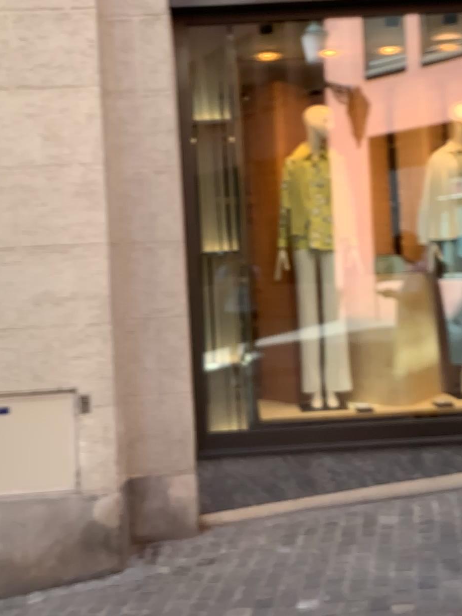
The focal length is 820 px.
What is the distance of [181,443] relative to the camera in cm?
475

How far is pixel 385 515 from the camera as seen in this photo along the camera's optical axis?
4476 millimetres

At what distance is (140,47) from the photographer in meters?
4.56

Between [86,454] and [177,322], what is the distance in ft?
2.83

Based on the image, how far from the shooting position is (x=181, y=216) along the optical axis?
15.2ft

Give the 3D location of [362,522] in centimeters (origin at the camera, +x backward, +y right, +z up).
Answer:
(-443, 71, -114)

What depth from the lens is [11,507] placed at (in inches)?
174

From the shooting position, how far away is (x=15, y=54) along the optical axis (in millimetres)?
4420

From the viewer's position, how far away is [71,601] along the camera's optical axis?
407 cm

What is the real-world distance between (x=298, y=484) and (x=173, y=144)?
209 cm

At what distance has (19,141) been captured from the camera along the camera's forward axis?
4.42 m

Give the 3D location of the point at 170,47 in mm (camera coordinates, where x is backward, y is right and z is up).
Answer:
(-4578, -348, 1483)

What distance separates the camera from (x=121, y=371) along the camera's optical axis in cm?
465

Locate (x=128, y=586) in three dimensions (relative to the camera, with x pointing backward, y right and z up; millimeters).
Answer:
(-4114, -495, -1352)

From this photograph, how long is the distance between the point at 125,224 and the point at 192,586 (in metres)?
1.94
